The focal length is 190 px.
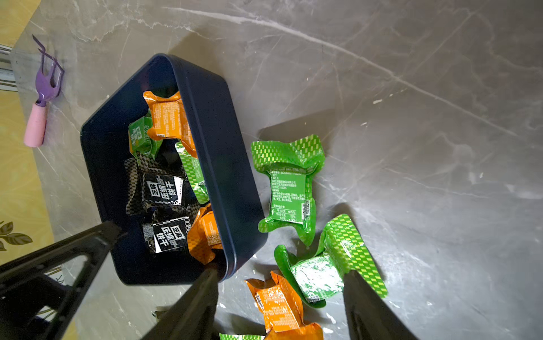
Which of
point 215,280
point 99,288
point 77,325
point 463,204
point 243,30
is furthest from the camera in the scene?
point 77,325

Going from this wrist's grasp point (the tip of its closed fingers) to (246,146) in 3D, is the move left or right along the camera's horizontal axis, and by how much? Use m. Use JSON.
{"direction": "left", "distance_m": 0.031}

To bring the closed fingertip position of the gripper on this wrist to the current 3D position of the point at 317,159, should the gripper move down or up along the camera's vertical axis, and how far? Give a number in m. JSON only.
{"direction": "up", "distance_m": 0.059}

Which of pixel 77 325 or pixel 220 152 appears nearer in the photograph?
pixel 220 152

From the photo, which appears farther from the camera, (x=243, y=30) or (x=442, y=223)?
(x=243, y=30)

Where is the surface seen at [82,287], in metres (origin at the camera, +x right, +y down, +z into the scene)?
(-0.138, 0.077, 0.135)

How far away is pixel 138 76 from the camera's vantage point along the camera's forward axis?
0.573 feet

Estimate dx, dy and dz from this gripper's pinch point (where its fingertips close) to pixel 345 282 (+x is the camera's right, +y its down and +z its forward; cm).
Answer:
(3.3, -0.1, -0.4)

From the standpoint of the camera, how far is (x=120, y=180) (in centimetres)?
25.8

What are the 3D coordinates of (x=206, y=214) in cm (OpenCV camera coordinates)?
(-7.3, 4.2, 19.9)

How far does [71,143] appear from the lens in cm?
37.2

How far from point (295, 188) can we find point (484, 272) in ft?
0.457

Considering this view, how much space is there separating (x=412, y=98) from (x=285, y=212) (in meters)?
0.126

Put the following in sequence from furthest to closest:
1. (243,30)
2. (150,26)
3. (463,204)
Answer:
(150,26) → (243,30) → (463,204)

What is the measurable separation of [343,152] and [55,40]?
0.546 meters

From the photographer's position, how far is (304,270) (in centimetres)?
16.9

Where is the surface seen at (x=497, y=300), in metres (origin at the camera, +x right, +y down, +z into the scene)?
(0.151, 0.082, 0.129)

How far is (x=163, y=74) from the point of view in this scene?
0.598ft

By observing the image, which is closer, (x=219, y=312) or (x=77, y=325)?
(x=219, y=312)

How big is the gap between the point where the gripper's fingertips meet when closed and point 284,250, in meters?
0.087

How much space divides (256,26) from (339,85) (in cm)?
9.7

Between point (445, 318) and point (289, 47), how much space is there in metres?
0.238

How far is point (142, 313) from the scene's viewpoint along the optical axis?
328 millimetres

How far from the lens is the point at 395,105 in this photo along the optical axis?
0.464 ft

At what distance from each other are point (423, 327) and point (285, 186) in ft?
0.490

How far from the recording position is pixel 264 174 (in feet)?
0.580

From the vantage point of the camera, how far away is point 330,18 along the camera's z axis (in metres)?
0.154
